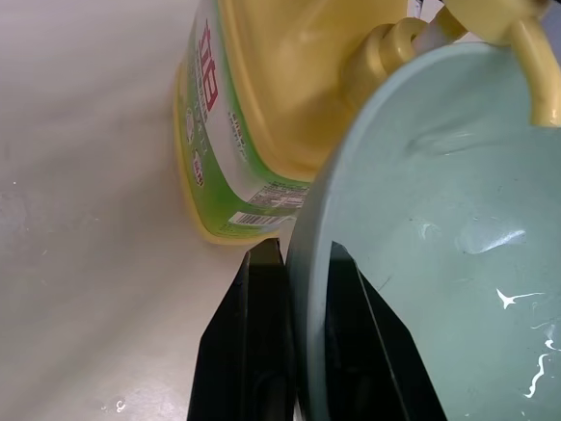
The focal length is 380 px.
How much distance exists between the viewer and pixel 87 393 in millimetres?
203

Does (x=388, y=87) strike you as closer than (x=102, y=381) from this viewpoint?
Yes

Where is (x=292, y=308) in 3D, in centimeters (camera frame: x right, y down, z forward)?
(0.2, 1.8, 7.0)

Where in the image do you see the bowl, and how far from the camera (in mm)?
(443, 247), 135 mm

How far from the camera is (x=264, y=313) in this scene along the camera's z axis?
0.205ft

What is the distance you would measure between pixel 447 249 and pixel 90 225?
20.0 cm

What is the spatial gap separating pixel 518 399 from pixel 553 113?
106mm

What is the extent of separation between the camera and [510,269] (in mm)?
143

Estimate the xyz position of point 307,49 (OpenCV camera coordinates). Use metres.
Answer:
(0.009, -0.054, 0.129)

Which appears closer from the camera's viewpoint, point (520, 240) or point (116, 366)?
point (520, 240)

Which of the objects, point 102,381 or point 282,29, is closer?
point 282,29

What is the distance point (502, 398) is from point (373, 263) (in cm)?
7.3

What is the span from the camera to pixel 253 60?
13.9 cm

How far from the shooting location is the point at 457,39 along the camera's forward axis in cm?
9.6

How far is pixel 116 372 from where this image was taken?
21.1 cm

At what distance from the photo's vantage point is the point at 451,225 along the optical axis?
13.5 cm

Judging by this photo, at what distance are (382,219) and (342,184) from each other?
5.7cm

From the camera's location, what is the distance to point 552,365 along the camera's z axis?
142 mm
